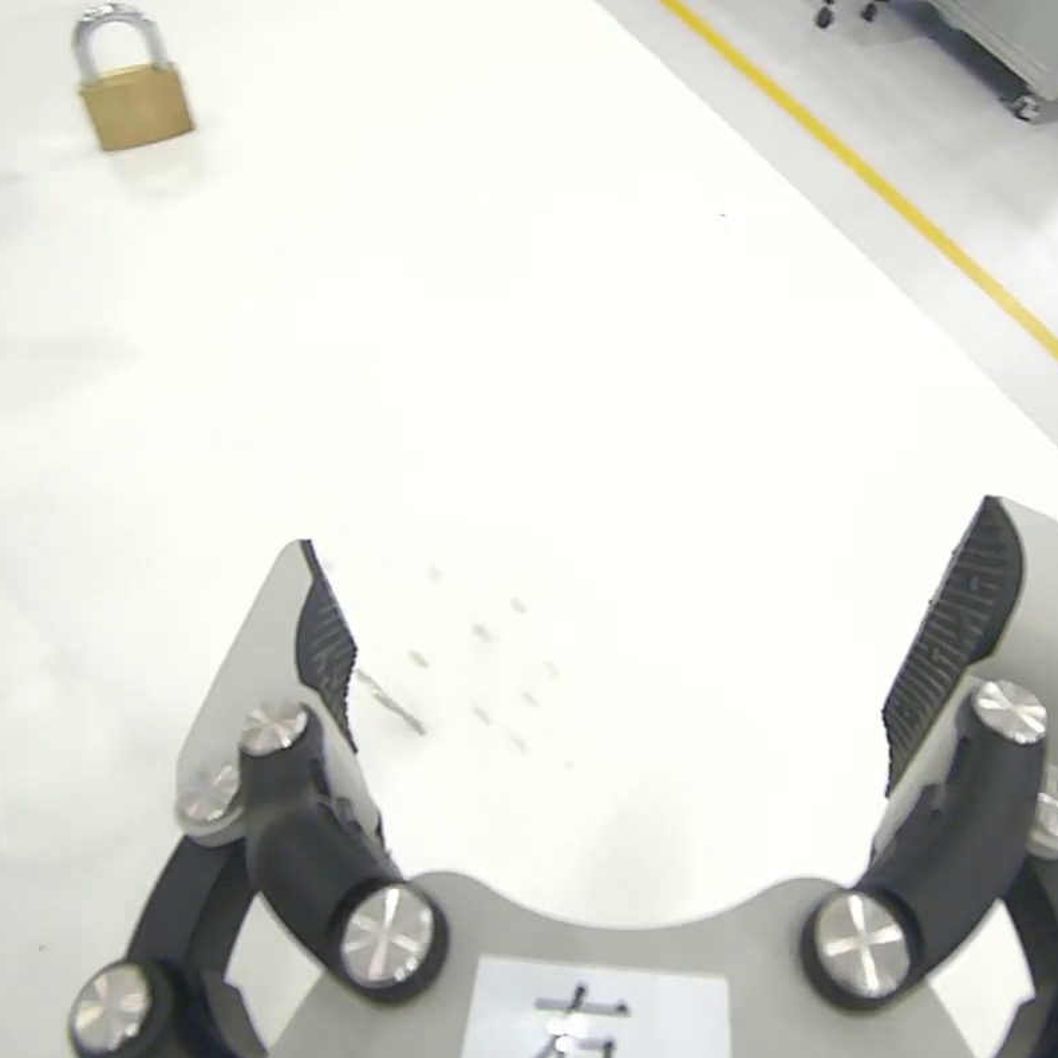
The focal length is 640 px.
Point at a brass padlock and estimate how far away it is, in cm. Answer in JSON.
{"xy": [125, 99], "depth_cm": 27.7}
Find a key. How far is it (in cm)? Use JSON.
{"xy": [393, 707], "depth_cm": 22.5}
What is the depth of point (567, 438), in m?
0.291
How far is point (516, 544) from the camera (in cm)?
26.3
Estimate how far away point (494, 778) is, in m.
0.224
